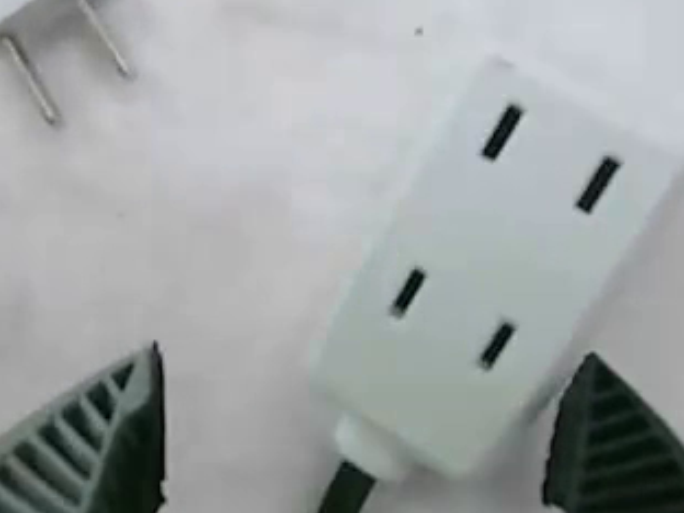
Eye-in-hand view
> what is distance between pixel [268, 134] and pixel [650, 454]
(in inches)
About 2.6in
> What is the distance between pixel [573, 211] and pixel [349, 507], measured point to point, in inches?
About 2.1in
> farther from camera: pixel [650, 454] than pixel [268, 134]?
Nope
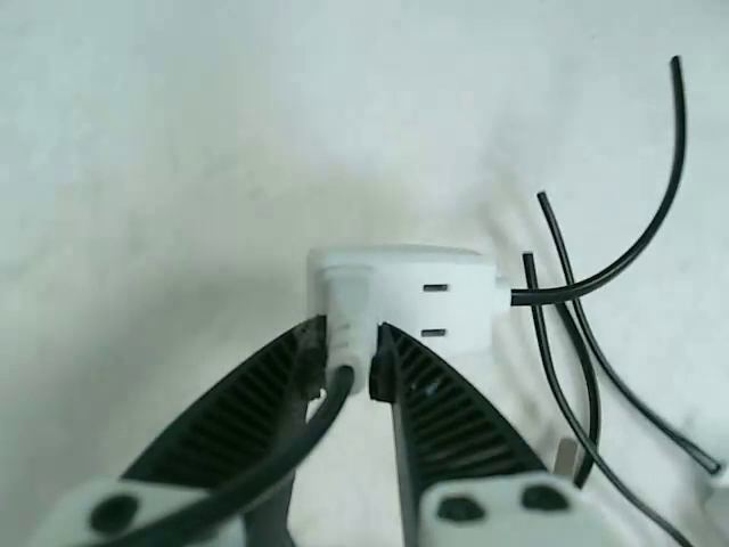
> what is distance between the white outlet socket @ [399, 278] and the white two-prong plug @ [352, 325]
(in inches)
About 1.1in
> What is the distance between pixel [58, 157] and pixel [613, 345], measured point to point, in inches?
About 9.8in
> farther from camera: the white outlet socket @ [399, 278] than the white two-prong plug @ [352, 325]?
Yep
